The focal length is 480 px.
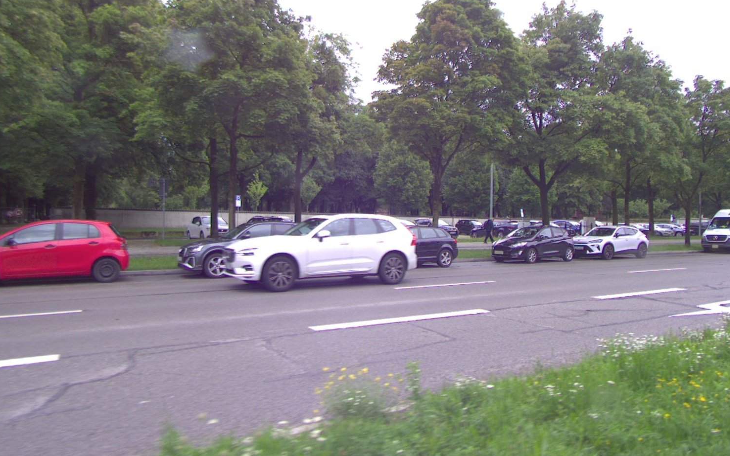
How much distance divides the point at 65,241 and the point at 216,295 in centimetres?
498

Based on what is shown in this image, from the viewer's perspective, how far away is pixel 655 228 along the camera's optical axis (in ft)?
152

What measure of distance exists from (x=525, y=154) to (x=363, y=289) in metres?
15.9

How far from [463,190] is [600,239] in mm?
40021

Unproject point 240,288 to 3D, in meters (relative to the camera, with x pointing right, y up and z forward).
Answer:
(-2.59, -1.21, 10.01)

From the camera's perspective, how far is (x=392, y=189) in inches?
2218

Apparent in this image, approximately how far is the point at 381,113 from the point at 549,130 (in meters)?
10.5

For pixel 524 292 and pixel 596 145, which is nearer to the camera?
pixel 524 292

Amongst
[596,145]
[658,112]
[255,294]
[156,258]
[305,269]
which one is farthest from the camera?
[658,112]

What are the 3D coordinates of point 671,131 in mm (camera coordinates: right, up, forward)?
(16837, 5096, 26592)

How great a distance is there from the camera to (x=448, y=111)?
1786 cm

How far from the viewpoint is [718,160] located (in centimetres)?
2974

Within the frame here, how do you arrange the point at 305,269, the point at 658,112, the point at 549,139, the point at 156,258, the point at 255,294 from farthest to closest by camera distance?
the point at 658,112
the point at 549,139
the point at 156,258
the point at 305,269
the point at 255,294

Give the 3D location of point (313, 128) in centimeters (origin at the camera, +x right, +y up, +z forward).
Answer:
(-166, 302, 1514)

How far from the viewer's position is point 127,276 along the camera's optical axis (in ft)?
40.2

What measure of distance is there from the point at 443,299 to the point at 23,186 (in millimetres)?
72599

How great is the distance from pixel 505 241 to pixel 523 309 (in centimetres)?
1198

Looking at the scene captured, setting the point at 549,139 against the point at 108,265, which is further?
the point at 549,139

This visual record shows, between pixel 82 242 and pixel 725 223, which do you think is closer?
pixel 82 242

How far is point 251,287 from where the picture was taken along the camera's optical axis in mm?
10196

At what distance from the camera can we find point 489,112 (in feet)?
66.9

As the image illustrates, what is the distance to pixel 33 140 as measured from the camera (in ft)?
88.1

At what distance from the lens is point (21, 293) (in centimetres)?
909
